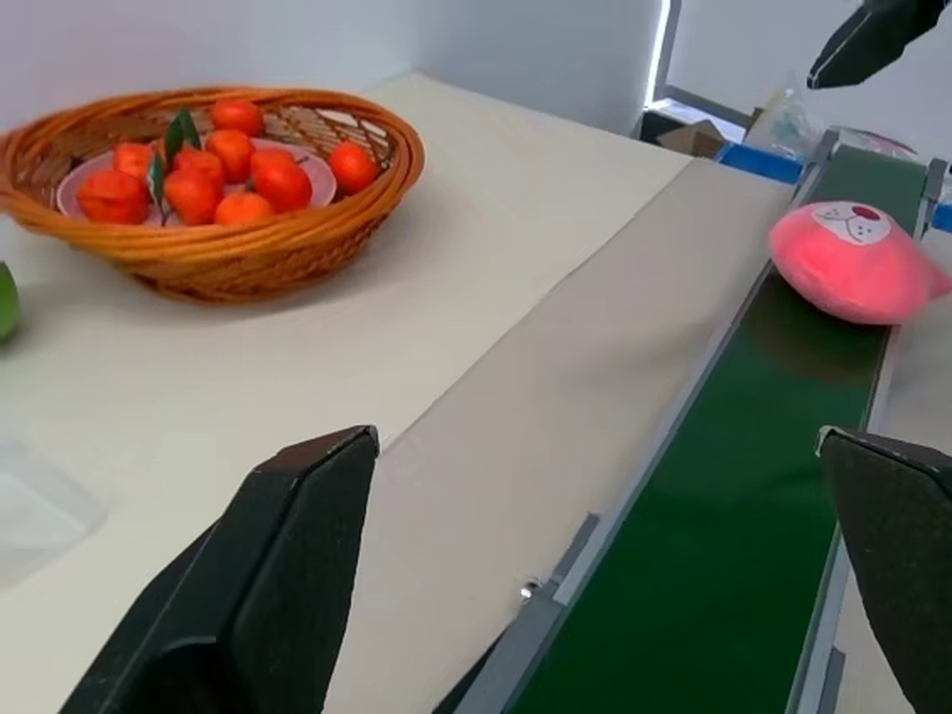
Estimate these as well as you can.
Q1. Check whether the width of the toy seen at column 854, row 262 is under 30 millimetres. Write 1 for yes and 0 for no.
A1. 0

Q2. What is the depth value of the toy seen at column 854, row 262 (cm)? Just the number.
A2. 35.7

